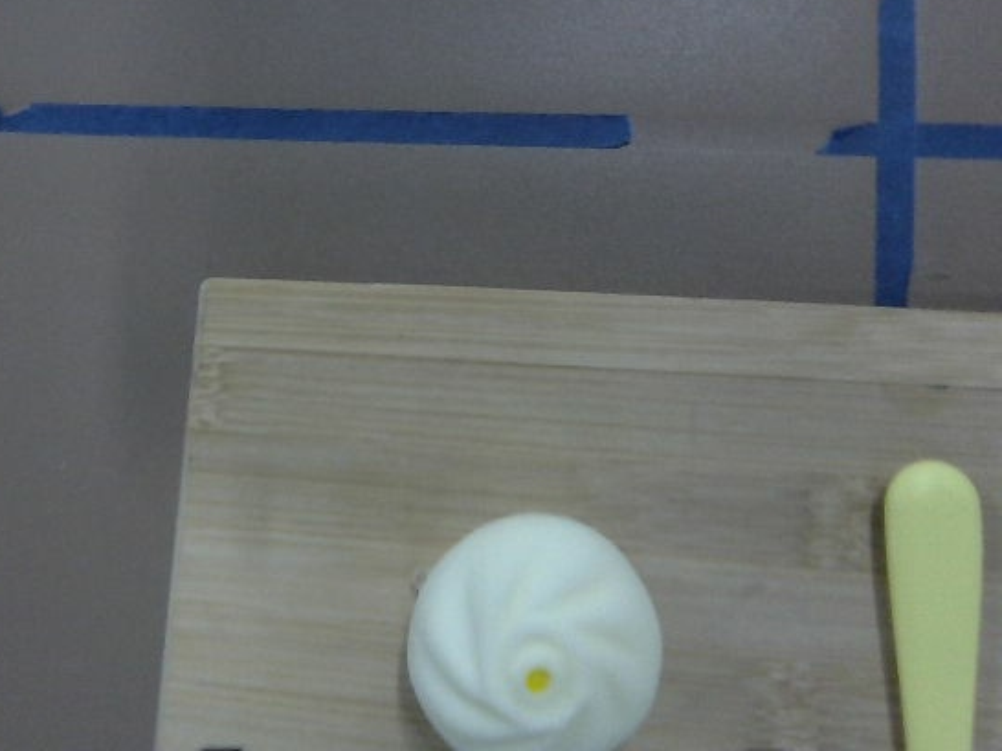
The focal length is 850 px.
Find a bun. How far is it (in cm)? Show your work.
Location: (533, 641)
Opposite edges: (408, 632), (661, 632)
Size in pixels = 661 − 408 = 253 px
Real size ≈ 5.8 cm
Depth = focal length × real size / size in pixels = 850 × 5.8 / 253 = 19.5 cm
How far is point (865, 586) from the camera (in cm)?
20.6
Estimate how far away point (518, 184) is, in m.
0.245
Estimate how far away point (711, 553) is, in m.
0.211
